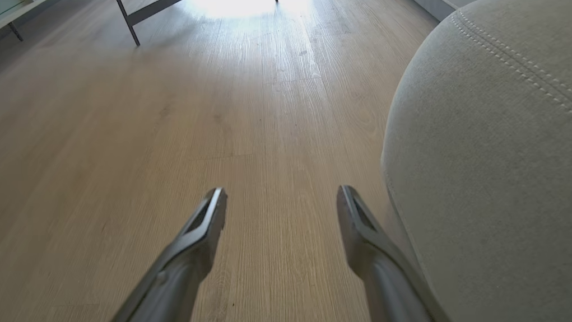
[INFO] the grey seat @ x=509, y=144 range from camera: 18.4 cm.
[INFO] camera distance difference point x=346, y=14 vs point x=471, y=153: 87.4 cm.
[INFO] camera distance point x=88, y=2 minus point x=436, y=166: 141.3 cm.
